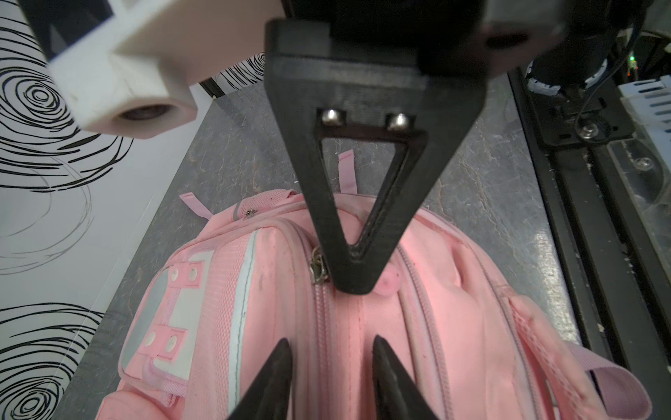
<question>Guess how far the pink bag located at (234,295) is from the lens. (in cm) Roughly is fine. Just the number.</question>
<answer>13</answer>
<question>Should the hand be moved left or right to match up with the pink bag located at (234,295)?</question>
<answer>left</answer>
